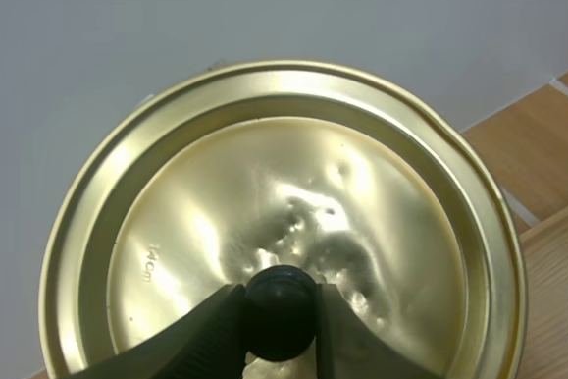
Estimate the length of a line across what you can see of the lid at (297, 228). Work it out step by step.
Physical span ≈ 16.7 cm
Endpoints: (60, 209), (517, 246)
Span in the image = √((517 - 60)² + (246 - 209)²) = 458 px
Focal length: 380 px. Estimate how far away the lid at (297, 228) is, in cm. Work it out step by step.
Depth = focal length × physical span / span in the image = 380 × 16.7 / 458 = 13.9 cm
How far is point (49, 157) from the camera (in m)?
0.253
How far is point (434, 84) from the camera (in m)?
0.389
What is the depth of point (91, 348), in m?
0.138
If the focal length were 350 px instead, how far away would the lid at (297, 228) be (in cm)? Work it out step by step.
Depth = focal length × physical span / span in the image = 350 × 16.7 / 458 = 12.8 cm
